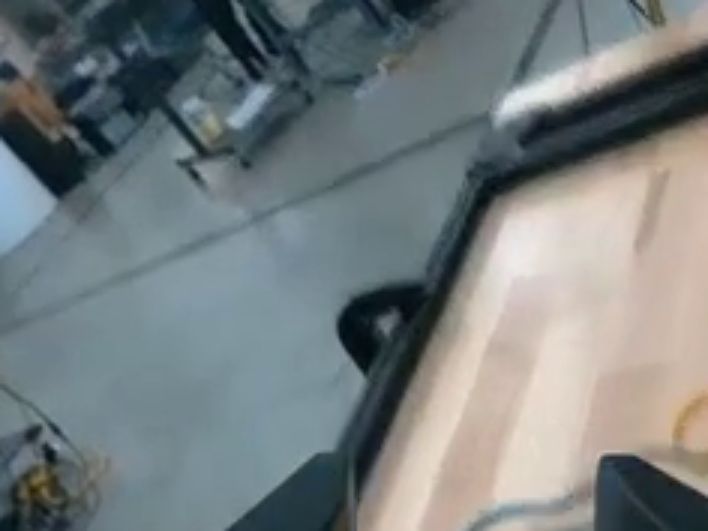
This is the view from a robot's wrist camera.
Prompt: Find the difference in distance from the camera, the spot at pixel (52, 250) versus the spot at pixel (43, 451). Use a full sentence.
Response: Relative to the spot at pixel (43, 451), the spot at pixel (52, 250) is further back by 2.33 metres.

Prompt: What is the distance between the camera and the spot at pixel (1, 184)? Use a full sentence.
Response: The camera is separated from the spot at pixel (1, 184) by 5.57 metres.

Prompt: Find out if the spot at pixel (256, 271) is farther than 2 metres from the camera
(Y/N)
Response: Y

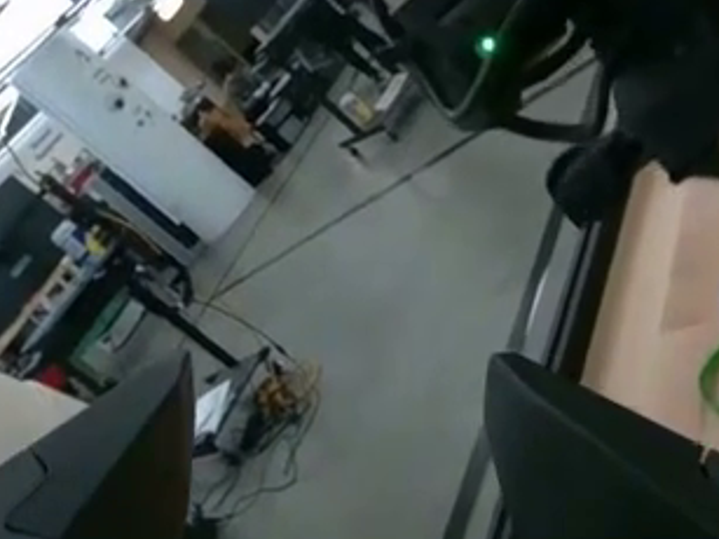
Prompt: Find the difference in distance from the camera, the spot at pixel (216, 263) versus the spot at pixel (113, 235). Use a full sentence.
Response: Relative to the spot at pixel (113, 235), the spot at pixel (216, 263) is further back by 1.80 metres.

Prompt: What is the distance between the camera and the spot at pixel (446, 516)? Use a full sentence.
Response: The camera is separated from the spot at pixel (446, 516) by 2.11 metres.

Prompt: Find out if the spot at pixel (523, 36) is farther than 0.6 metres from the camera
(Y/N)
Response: N

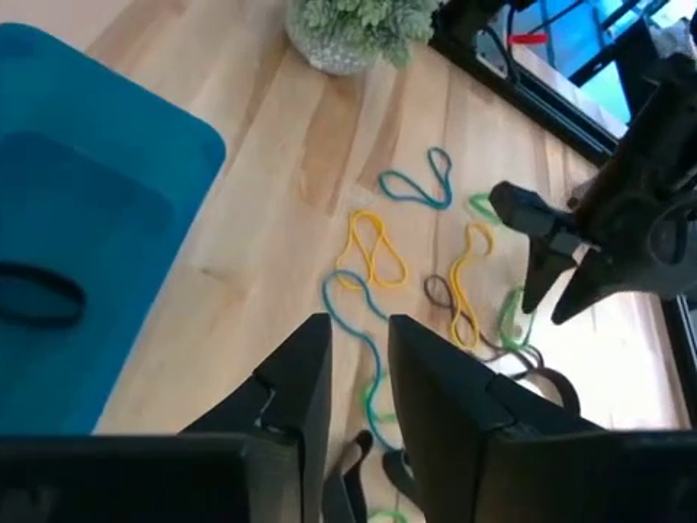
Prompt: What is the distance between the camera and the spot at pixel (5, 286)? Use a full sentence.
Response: The camera is separated from the spot at pixel (5, 286) by 0.23 metres.

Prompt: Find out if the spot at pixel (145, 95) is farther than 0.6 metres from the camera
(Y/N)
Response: N

